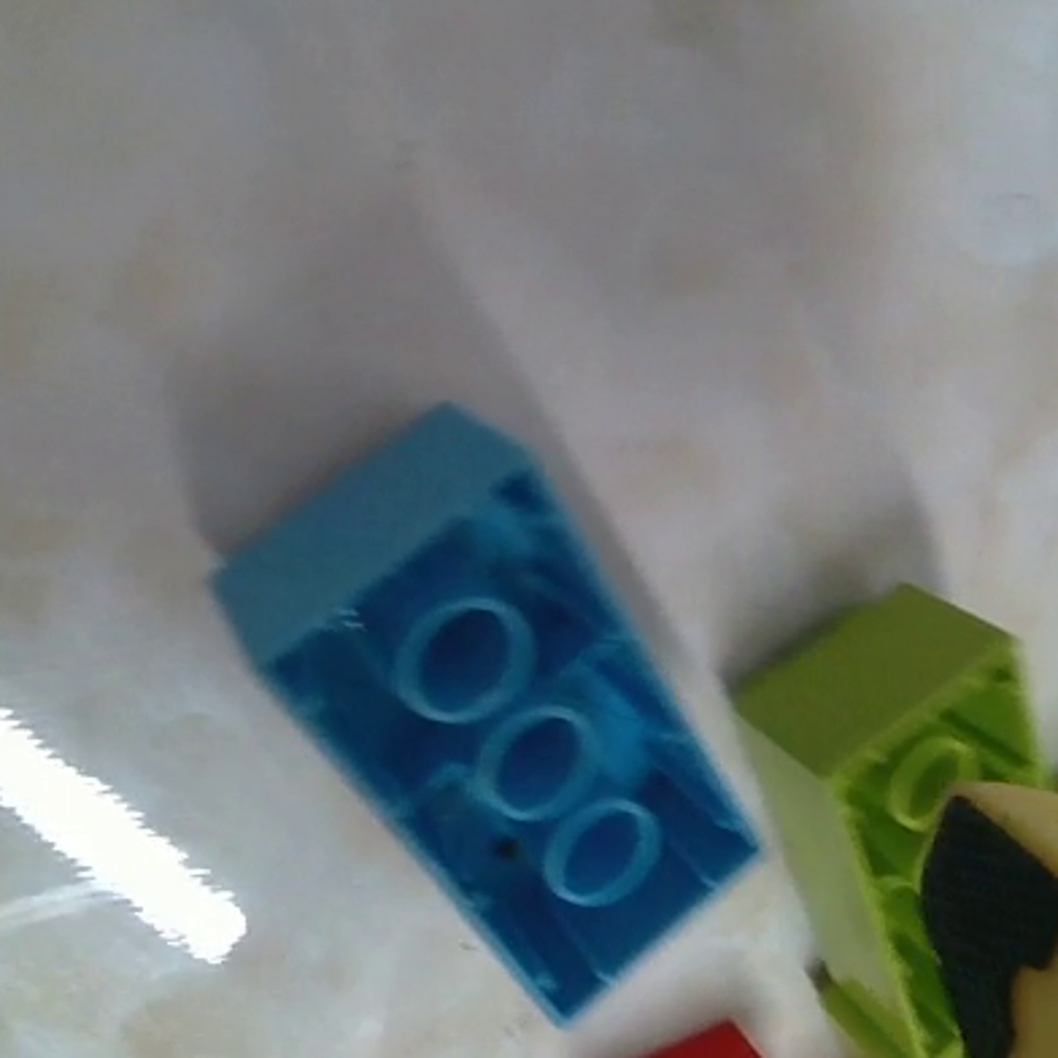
To fit around the small blue lego @ 427,614, the fingers should spread 0.031 meters.
The z-distance from the camera to the small blue lego @ 427,614 is 0.103 meters.
